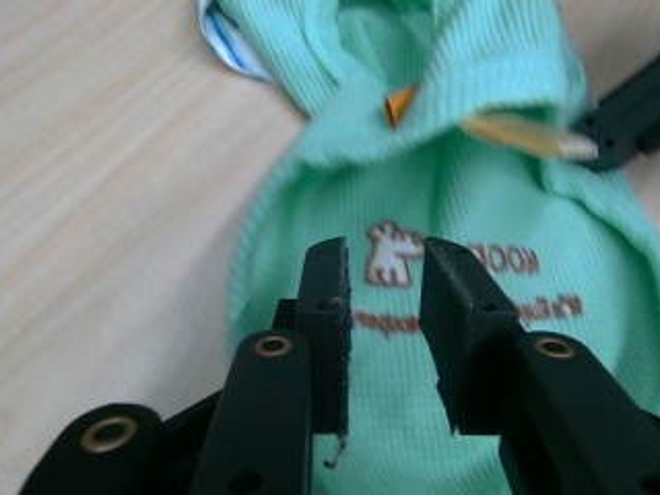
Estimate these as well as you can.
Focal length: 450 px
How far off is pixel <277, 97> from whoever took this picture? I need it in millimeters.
181 millimeters
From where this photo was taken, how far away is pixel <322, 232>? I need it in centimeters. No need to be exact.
16 centimeters
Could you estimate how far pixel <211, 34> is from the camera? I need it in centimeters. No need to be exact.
18 centimeters
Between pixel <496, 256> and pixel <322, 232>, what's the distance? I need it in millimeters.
61 millimeters
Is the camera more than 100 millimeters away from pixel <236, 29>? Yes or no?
yes
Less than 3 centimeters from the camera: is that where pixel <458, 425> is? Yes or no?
no
